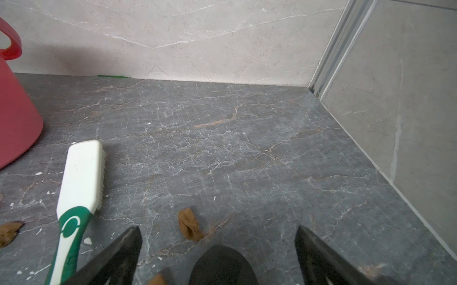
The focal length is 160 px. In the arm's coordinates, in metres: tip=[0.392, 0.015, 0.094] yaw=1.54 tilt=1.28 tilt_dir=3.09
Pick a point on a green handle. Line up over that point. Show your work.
Green handle: pixel (71, 229)
Where the gripper would land: (215, 258)
Offset right in the picture ≈ -0.132 m
Offset up in the picture ≈ 0.019 m
Picture right, in the arm's axes = (cos(yaw), sin(yaw)) = (cos(1.54), sin(1.54)) = (0.031, 1.000)
Picture up, in the arm's axes = (-sin(yaw), cos(yaw)) = (-1.000, 0.031)
Move = offset right × picture right + offset up × picture up = -0.132 × (0.031, 1.000) + 0.019 × (-1.000, 0.031) = (-0.023, -0.131) m
Target = tip + move = (0.392, 0.015) + (-0.023, -0.131) = (0.369, -0.116) m
Distance to move = √((-0.023)² + (-0.131)²) = 0.133 m
Lined up to begin with (within 0.02 m)? 0.133 ≥ 0.02, so no
